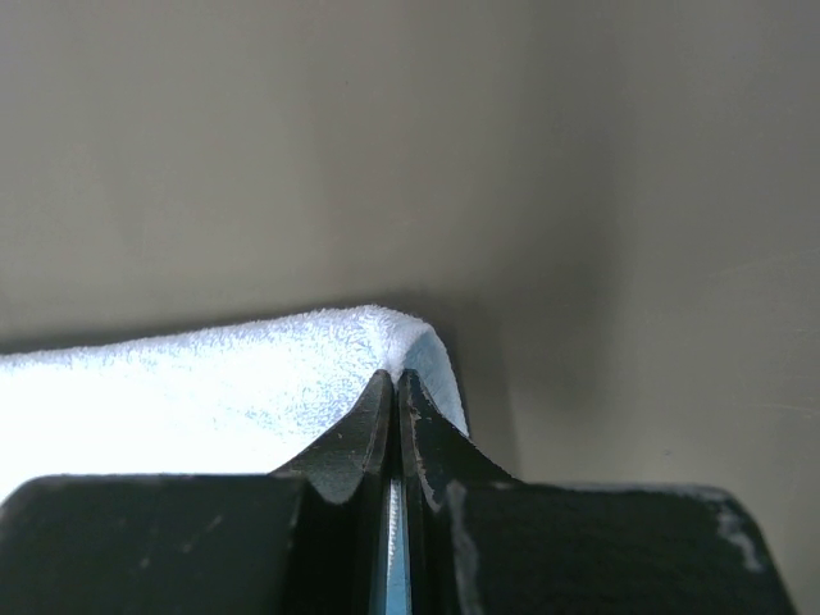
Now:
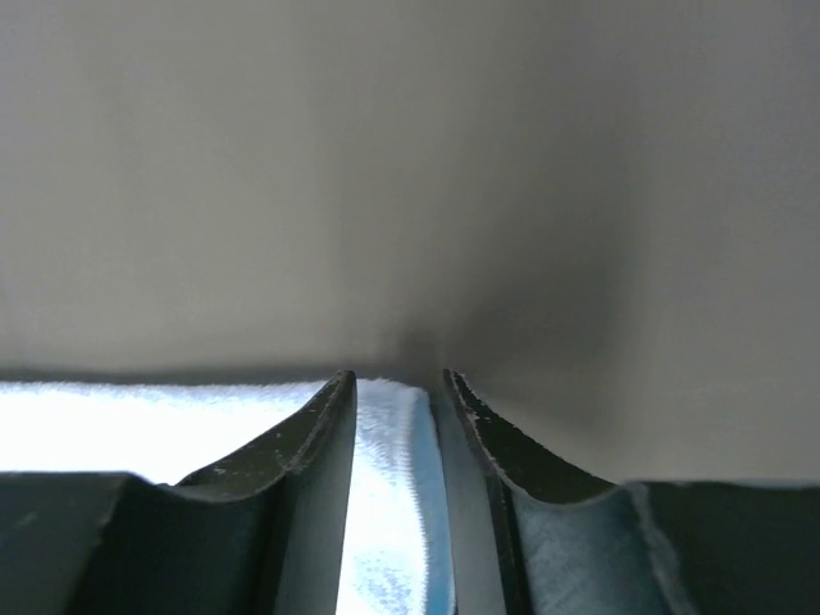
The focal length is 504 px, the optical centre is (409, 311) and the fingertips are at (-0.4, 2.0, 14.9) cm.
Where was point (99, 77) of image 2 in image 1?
out of view
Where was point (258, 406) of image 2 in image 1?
[267, 347]
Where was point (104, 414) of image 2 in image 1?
[99, 386]
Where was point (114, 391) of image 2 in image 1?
[103, 356]
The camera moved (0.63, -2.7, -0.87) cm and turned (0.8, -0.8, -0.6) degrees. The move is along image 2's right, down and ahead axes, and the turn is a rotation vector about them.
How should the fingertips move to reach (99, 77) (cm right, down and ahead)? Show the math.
In image 1: out of view, so can't triangulate
Depth: about 18.5 cm
Right of the camera: about -11.6 cm
Down from the camera: about -8.7 cm
Offset = (right, down, depth) - fingertips = (-11.6, -8.7, 18.5) - (-0.4, 2.0, 14.9) = (-11.2, -10.7, 3.6) cm
Between the fingers? no
